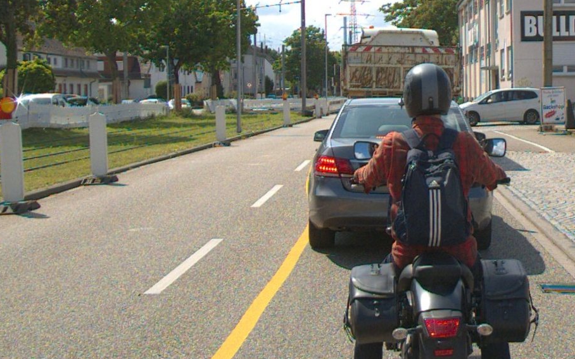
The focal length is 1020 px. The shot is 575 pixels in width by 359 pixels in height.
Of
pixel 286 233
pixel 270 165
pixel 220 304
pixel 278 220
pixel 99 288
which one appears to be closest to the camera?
pixel 220 304

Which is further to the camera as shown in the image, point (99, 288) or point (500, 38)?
point (500, 38)

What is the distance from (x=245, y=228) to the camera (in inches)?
471

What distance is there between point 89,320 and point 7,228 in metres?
6.18

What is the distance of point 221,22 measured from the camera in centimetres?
7509

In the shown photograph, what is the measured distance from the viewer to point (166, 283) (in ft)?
28.2

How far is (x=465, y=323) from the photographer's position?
4317 mm

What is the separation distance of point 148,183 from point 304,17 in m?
52.4

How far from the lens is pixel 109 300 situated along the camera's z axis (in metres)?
7.99

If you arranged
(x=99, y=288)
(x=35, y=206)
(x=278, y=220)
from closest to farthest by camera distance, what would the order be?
(x=99, y=288) < (x=278, y=220) < (x=35, y=206)

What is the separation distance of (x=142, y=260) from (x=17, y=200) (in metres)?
5.59

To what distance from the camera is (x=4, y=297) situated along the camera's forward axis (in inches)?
331

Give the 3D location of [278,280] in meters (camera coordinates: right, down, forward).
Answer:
(-0.07, 0.83, 9.00)

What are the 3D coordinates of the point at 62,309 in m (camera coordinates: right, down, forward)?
(-1.61, 0.89, 7.77)

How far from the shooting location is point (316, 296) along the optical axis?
796 centimetres

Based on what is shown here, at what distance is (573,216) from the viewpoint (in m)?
12.3

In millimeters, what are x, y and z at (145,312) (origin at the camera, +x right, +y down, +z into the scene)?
(-986, 886, 7504)

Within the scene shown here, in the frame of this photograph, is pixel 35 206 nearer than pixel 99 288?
No

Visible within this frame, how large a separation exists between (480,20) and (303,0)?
39.8 ft

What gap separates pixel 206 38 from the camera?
244 ft

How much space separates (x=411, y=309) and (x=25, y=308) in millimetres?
4282

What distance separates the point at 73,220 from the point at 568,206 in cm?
645

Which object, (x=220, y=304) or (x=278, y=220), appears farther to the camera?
(x=278, y=220)
